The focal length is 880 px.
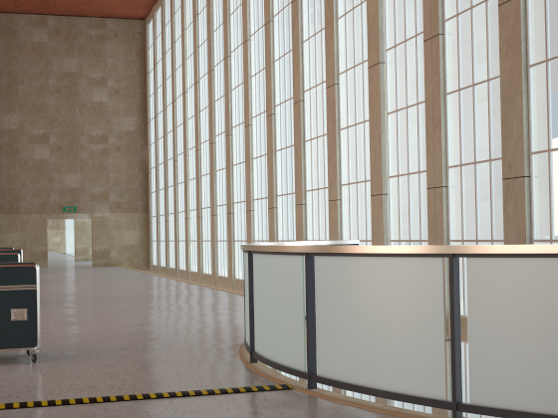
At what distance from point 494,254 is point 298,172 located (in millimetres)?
21764

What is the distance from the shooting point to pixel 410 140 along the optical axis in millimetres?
22147

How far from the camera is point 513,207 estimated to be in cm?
1742

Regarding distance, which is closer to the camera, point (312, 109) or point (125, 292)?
point (312, 109)

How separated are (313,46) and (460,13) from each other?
9.86 metres

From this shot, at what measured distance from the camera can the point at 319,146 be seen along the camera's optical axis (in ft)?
93.5

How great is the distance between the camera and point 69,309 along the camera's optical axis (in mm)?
24014

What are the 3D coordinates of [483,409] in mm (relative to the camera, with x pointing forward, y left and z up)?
(8493, -1969, -1932)

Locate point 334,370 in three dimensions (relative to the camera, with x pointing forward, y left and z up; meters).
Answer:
(10.23, -0.64, -1.88)

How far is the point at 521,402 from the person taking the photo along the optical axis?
8.26 metres

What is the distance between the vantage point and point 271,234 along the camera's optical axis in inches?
1307

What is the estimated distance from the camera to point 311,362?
10683 mm

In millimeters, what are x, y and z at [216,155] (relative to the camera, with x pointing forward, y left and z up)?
(42287, 2990, 2554)

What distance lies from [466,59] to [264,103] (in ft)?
51.5

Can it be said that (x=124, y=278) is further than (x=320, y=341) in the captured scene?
Yes

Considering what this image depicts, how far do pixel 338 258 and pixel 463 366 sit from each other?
1051cm

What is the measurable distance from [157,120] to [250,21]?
23.1m

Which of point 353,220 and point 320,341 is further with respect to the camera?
point 353,220

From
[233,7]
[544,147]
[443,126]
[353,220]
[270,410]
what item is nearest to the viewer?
[270,410]

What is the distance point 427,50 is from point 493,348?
44.2 feet

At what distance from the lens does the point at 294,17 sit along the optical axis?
3034 centimetres

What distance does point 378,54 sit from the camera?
77.5 ft

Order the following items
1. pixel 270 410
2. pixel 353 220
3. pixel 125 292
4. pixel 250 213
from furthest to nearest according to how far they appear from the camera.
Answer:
pixel 250 213
pixel 125 292
pixel 353 220
pixel 270 410
